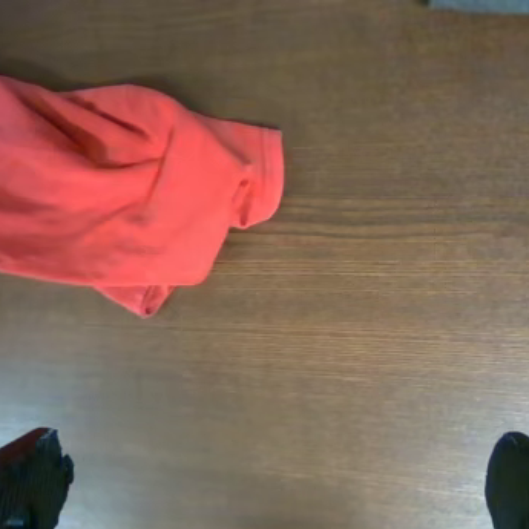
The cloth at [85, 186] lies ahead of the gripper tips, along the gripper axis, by 316 millimeters.
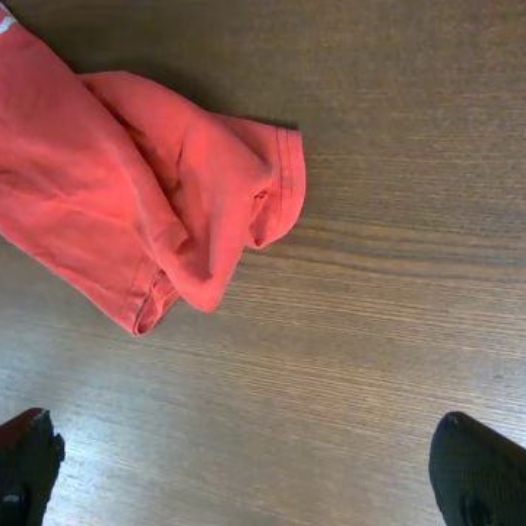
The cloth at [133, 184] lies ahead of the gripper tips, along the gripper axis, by 231 millimeters.
